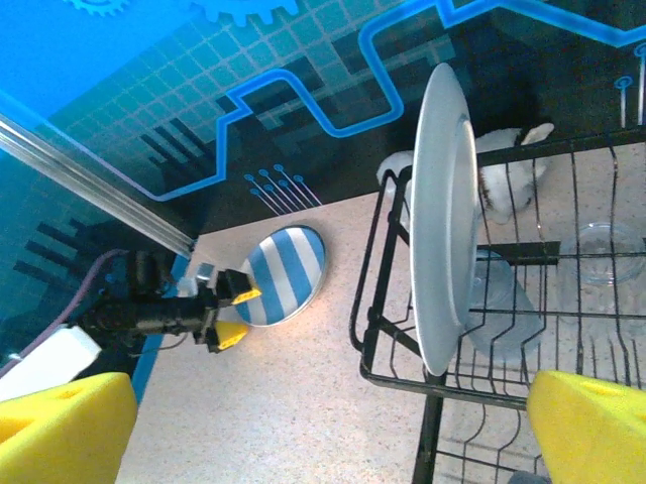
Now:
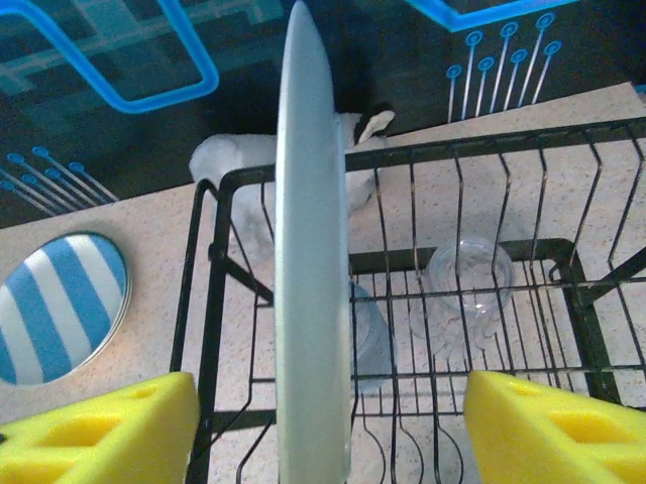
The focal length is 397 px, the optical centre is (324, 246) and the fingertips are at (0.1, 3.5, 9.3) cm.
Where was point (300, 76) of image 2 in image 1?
[433, 96]
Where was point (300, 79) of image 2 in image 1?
[433, 97]
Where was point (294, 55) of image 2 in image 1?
[431, 84]
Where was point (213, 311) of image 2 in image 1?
[387, 254]
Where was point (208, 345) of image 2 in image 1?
[382, 273]
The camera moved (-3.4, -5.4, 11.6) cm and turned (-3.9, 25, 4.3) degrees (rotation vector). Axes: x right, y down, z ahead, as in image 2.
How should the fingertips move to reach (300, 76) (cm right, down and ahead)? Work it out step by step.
Match in image 1: (433, 96)
Lens distortion: small
Corrected for the turn = (433, 96) rotated by (3.9, -25, -4.3) degrees = (244, 65)
Parallax in x = 244 - 300 = -56 px
Pixels from centre = 244 - 324 = -80 px
Depth = (focal length * move right - pixels from centre * move ahead) / parallax = (397 * (-3.4) - (-80) * 11.6) / (-56) = (-1349.8 - (-928)) / (-56) = -421.8 / (-56) = 7.5 cm
Right of the camera = (x - centre x) * depth / focal length = (300 - 324) * 7.5 / 397 = -0.5 cm
Down from the camera = (y - centre y) * depth / focal length = (76 - 246) * 7.5 / 397 = -3.2 cm
Offset = (right, down, depth) - fingertips = (-0.5, -3.2, 7.5) - (0.1, 3.5, 9.3) = (-0.6, -6.7, -1.8) cm
Between the fingers? no
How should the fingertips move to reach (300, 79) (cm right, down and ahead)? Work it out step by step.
Match in image 1: (433, 97)
Lens distortion: small
Corrected for the turn = (433, 97) rotated by (3.9, -25, -4.3) degrees = (244, 66)
Parallax in x = 244 - 300 = -56 px
Pixels from centre = 244 - 324 = -80 px
Depth = (focal length * move right - pixels from centre * move ahead) / parallax = (397 * (-3.4) - (-80) * 11.6) / (-56) = (-1349.8 - (-928)) / (-56) = -421.8 / (-56) = 7.5 cm
Right of the camera = (x - centre x) * depth / focal length = (300 - 324) * 7.5 / 397 = -0.5 cm
Down from the camera = (y - centre y) * depth / focal length = (79 - 246) * 7.5 / 397 = -3.2 cm
Offset = (right, down, depth) - fingertips = (-0.5, -3.2, 7.5) - (0.1, 3.5, 9.3) = (-0.6, -6.7, -1.8) cm
Between the fingers? no
